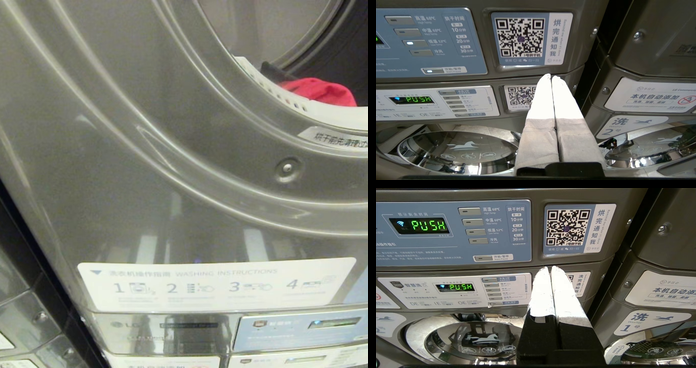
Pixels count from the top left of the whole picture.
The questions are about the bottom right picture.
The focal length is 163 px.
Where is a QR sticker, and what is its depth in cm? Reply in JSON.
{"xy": [568, 227], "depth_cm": 24.0}
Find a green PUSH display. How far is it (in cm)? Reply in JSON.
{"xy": [428, 225], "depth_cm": 21.6}
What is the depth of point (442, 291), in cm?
31.8
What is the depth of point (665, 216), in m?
0.24
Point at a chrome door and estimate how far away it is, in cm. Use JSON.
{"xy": [468, 338], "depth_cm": 53.6}
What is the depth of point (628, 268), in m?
0.33
